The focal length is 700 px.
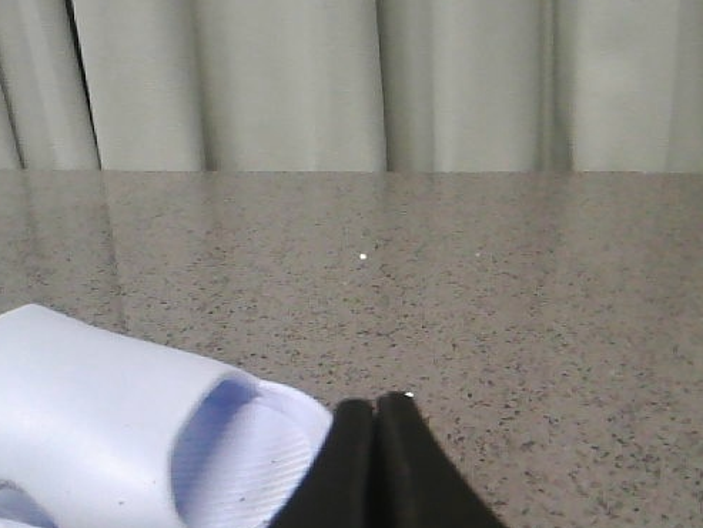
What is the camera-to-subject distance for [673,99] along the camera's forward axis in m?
0.60

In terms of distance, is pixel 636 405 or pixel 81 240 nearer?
pixel 636 405

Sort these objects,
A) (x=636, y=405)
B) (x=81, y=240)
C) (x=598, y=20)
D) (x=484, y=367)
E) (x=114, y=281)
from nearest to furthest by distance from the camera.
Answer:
(x=636, y=405), (x=484, y=367), (x=114, y=281), (x=81, y=240), (x=598, y=20)

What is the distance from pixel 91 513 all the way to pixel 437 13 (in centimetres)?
50.5

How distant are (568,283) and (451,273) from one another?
0.222ft

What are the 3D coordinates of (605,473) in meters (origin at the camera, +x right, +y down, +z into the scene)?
(0.090, 0.074, 0.247)

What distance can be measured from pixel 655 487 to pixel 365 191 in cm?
37.9

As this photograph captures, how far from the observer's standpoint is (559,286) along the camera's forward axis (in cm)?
39.6

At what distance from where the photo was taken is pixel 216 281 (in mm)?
416

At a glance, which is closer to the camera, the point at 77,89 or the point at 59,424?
the point at 59,424

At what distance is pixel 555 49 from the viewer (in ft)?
2.01

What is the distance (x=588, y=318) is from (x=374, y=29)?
35.1cm

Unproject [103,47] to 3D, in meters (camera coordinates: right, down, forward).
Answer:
(-0.213, -0.186, 0.613)

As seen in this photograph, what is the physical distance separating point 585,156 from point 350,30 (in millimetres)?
239

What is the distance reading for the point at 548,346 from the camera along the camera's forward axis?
33.2 cm

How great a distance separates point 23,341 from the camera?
235mm

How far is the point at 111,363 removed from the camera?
0.781 ft

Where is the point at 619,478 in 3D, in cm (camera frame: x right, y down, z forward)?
(9.4, 7.6, 24.4)

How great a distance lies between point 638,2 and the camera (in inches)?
22.53

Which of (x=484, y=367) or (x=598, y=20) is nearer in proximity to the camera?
(x=484, y=367)

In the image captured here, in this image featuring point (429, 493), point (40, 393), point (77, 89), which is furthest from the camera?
point (77, 89)

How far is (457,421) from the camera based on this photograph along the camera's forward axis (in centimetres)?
27.8

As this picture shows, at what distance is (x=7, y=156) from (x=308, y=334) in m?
0.45
